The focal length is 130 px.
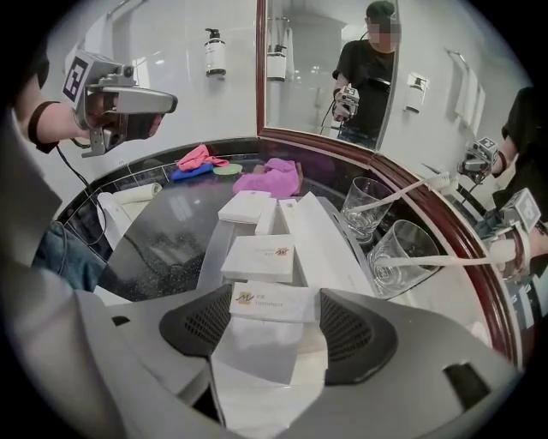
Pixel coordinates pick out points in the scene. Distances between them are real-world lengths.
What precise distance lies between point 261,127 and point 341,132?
278 millimetres

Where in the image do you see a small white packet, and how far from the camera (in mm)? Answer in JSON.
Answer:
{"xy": [259, 255], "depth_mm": 128}

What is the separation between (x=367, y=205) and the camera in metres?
0.186

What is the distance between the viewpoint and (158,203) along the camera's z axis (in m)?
0.301

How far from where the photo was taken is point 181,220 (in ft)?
0.828

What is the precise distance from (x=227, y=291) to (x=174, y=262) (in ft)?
0.538

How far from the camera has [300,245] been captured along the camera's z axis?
0.489 ft

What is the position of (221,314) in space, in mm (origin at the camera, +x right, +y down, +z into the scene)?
(-39, 66, 77)

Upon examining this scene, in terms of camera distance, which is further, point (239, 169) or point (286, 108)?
point (239, 169)

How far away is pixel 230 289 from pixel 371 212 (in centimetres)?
22.8

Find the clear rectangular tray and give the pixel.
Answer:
(207,255)

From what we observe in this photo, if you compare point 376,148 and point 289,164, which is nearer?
point 376,148

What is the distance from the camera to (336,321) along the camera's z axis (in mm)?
64

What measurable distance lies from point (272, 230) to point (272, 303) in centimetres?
9.2

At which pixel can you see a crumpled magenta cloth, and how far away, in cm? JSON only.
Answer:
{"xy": [272, 178], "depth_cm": 29.7}

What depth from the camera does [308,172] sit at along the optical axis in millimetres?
367

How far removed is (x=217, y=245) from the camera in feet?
0.508

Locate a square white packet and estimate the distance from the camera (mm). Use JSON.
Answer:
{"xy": [243, 207], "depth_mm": 189}

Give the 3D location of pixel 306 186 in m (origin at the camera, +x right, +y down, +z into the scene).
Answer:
(0.086, -0.100, 0.350)

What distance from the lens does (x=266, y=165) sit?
0.365 metres

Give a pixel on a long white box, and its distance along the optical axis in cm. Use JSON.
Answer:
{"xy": [325, 240], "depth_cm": 14.6}

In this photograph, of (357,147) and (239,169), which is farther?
(239,169)
